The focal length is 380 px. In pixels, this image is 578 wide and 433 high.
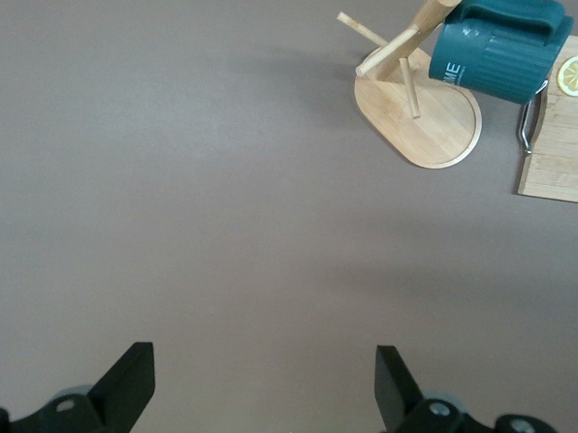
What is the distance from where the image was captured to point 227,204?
63.4 centimetres

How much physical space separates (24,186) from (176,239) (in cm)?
27.9

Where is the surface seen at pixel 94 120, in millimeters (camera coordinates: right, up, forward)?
(-324, 160, 625)

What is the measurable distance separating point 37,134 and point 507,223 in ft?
2.622

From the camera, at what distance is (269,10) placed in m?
0.587

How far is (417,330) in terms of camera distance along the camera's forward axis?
64.7 centimetres

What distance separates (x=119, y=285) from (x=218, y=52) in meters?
0.432

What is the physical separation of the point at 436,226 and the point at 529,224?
0.489ft

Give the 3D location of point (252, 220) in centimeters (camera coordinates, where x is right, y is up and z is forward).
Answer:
(-6.1, -0.7, 63.5)

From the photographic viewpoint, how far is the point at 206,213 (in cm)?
63.8

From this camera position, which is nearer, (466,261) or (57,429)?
(57,429)

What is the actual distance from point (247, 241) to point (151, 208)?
0.174m

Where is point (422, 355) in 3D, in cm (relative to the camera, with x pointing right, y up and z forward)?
(23.5, -24.6, 65.2)

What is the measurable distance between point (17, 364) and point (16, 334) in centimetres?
6.1

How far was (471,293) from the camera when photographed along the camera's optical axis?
63.2cm

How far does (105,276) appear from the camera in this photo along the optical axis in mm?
664

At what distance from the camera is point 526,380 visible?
0.648 m

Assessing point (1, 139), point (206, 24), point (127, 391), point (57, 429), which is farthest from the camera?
point (1, 139)

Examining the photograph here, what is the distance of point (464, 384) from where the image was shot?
0.656 meters

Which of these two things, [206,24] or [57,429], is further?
[206,24]

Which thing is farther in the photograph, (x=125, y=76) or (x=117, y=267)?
(x=117, y=267)

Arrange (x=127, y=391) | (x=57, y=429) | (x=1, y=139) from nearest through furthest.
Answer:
1. (x=57, y=429)
2. (x=127, y=391)
3. (x=1, y=139)

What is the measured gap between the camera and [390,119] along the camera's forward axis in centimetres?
59.2
